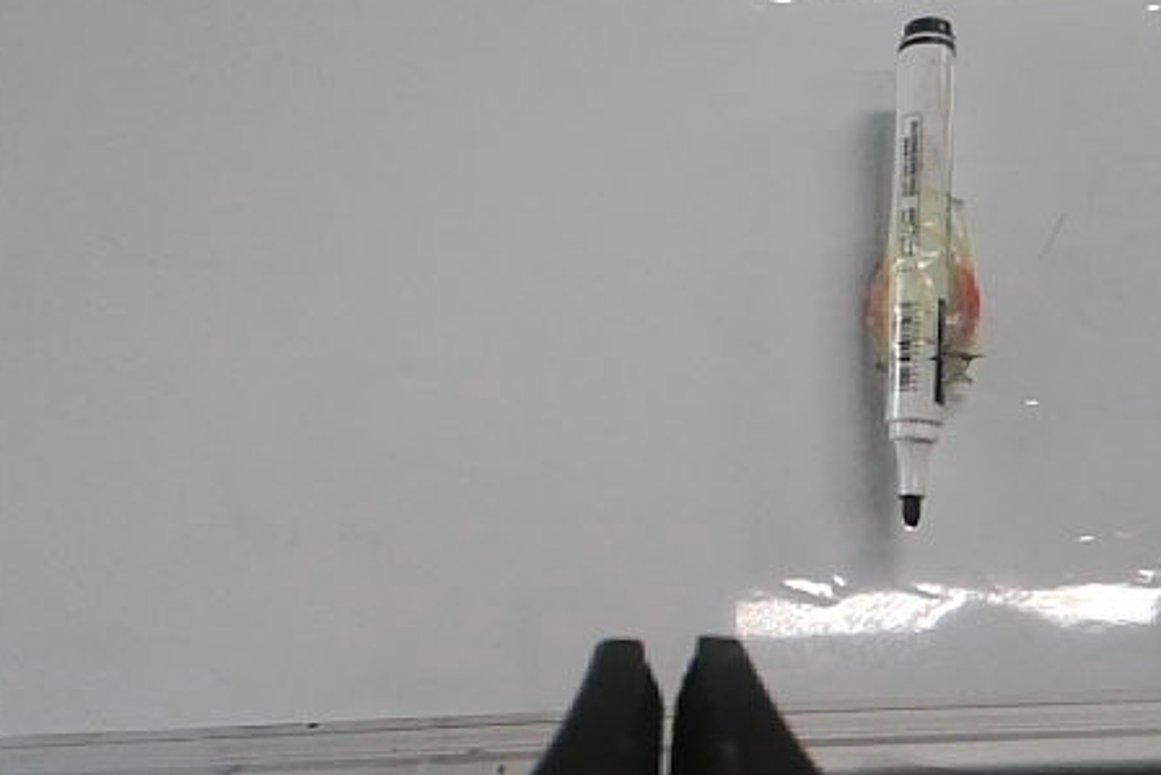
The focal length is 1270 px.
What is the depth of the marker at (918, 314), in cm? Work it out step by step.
Actual size ≈ 13.5 cm
Opposite edges: (918, 19), (918, 522)
Apparent size = 522 − 19 = 503 px
Depth = focal length × actual size ÷ apparent size = 1270 × 13.5 ÷ 503 = 34.1 cm
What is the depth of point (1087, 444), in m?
0.346
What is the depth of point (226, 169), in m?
0.365
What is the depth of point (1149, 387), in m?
0.349
